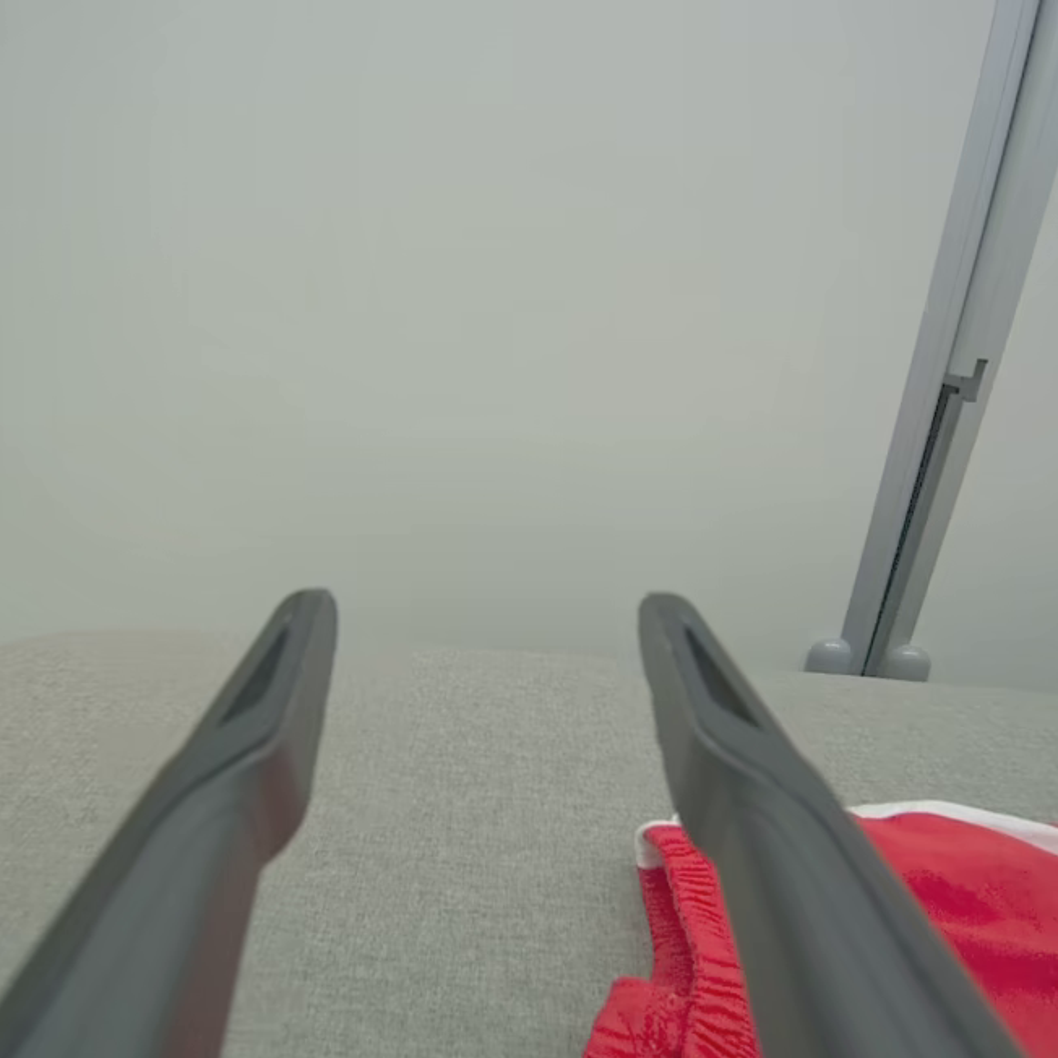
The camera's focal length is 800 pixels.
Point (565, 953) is 0.0in above the tabletop.
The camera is 8.4in above the tabletop.
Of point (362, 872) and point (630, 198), point (630, 198) is higher.
